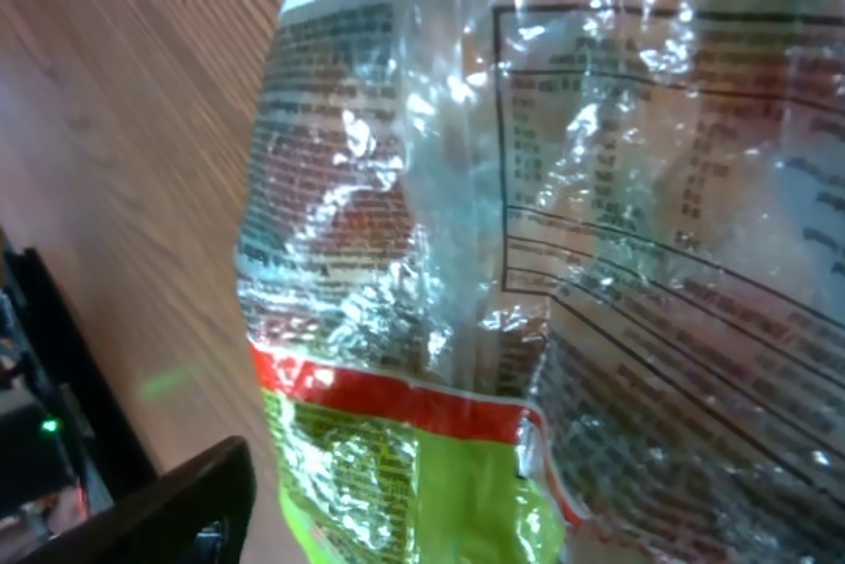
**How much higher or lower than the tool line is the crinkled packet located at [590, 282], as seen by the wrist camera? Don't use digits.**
four centimetres up

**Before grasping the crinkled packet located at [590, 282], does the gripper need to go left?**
no

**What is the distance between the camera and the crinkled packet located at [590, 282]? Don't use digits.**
eight centimetres

